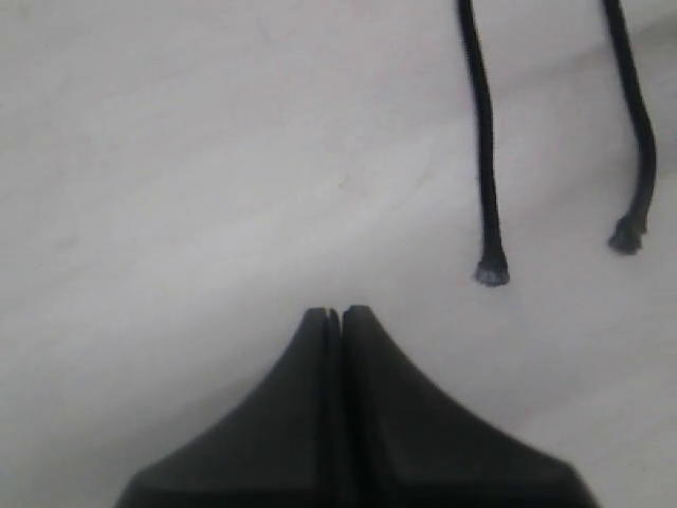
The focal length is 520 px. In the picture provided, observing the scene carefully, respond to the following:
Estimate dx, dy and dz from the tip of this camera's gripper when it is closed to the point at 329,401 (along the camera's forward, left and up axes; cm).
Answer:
(-4.0, 0.3, 0.6)

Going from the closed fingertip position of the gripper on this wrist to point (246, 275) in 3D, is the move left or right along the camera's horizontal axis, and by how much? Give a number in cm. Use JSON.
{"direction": "left", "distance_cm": 4.5}

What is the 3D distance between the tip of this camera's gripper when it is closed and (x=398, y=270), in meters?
0.14

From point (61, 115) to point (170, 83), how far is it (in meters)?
0.05

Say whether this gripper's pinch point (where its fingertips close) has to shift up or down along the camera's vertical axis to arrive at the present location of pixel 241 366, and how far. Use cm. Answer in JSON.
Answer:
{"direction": "down", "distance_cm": 3.2}

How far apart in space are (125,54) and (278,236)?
0.12 metres

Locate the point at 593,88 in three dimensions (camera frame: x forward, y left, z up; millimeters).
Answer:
(278, -136, 75)

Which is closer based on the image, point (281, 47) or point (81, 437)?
point (81, 437)

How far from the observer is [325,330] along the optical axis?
102mm

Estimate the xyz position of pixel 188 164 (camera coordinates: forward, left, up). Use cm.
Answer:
(25.2, 7.1, 3.2)

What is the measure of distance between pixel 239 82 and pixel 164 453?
178 mm

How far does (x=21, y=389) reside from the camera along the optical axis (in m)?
0.23

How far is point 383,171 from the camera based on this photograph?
26.3 centimetres

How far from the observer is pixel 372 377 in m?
0.09

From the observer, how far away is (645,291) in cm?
27.1

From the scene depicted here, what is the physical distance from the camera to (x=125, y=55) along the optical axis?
25.3 centimetres

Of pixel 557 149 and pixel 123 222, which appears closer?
pixel 123 222

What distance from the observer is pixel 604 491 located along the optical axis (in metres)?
0.26

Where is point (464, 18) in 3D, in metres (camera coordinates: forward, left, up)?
(0.274, -0.067, 0.111)

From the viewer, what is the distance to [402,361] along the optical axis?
0.09 meters

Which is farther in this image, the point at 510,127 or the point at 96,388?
the point at 510,127

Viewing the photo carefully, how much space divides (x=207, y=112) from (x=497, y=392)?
0.20 m

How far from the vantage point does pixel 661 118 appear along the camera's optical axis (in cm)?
28.0

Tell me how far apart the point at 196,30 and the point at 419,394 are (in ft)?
0.77

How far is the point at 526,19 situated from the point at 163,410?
0.27m
